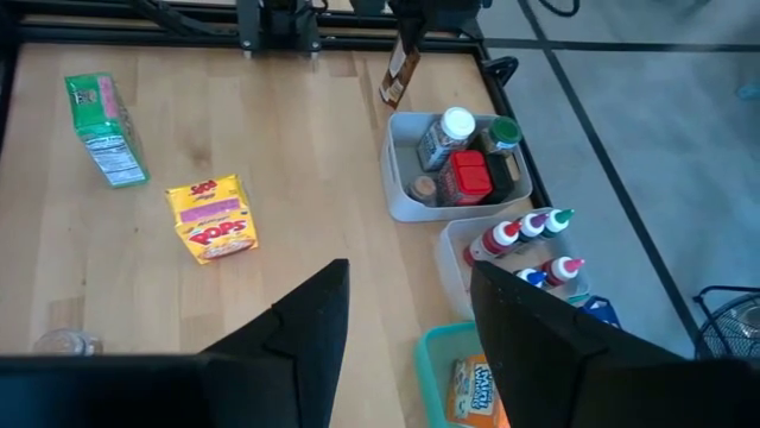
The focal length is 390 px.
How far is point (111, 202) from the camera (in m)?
0.471
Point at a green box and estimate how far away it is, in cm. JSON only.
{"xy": [103, 130], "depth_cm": 38.4}
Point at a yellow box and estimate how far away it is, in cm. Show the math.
Position in the image: (215, 226)
Opposite edges: (176, 229), (249, 208)
Apparent size = sqrt((249 - 176)^2 + (229 - 208)^2) = 76 px
Actual size ≈ 7.0 cm
Depth = focal length * actual size / apparent size = 390 * 7.0 / 76 = 35.9 cm
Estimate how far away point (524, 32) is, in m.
2.194
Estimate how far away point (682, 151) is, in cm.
208.8
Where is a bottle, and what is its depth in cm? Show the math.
Position in the image: (492, 244)
Opposite edges: (487, 230), (499, 256)
Apparent size = sqrt((499 - 487)^2 + (256 - 230)^2) = 29 px
Actual size ≈ 3.8 cm
Depth = focal length * actual size / apparent size = 390 * 3.8 / 29 = 51.1 cm
